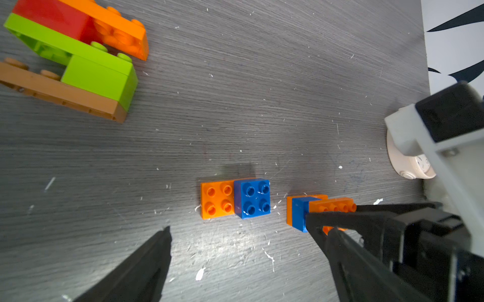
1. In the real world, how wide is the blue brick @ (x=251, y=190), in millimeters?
35
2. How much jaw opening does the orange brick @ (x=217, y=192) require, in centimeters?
3.2
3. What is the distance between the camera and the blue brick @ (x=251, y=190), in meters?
0.160
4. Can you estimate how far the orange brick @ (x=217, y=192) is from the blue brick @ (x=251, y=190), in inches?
1.3
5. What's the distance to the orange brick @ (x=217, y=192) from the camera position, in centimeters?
16.5
